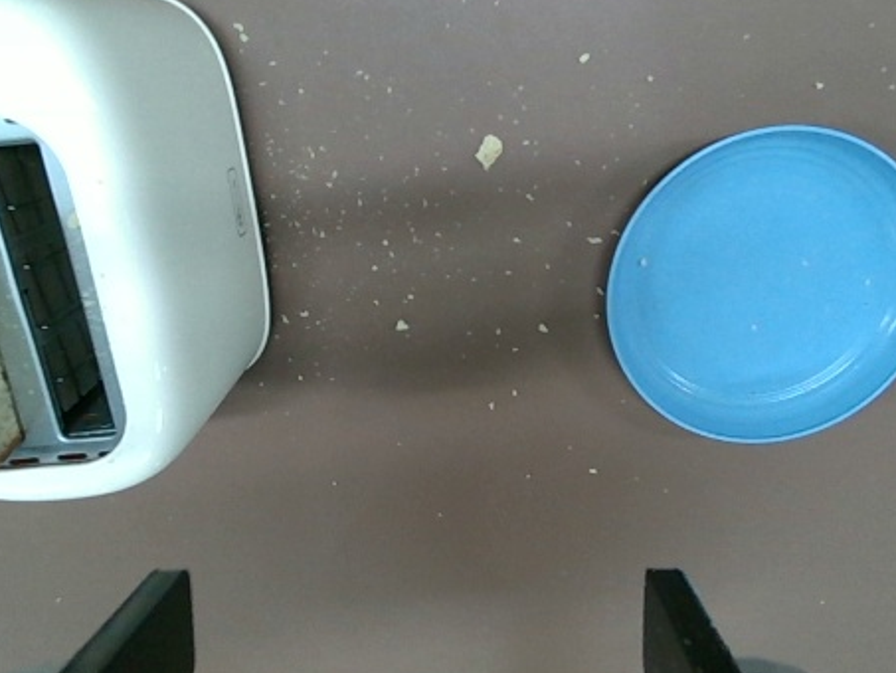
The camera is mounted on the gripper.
Suppose the picture is rotated 270 degrees counterclockwise. Is the toaster then in the bottom or top half? -> Top
Which vertical line of a 3x3 composition grid lies farther from the toaster: right or left? -> Right
